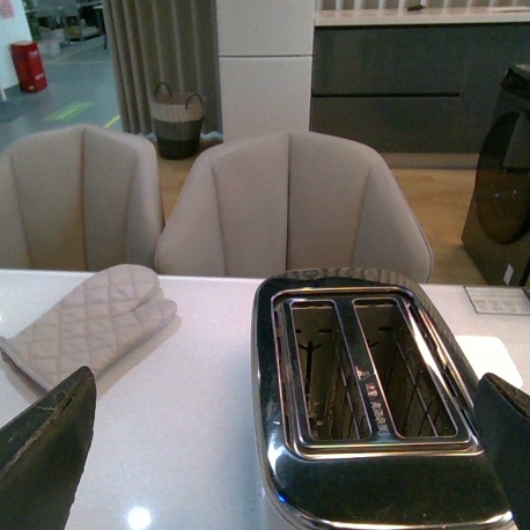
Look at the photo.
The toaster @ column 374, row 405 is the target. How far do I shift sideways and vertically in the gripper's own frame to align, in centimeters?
right by 7.4 centimeters, down by 14.9 centimeters
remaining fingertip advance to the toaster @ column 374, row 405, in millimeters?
143 millimeters
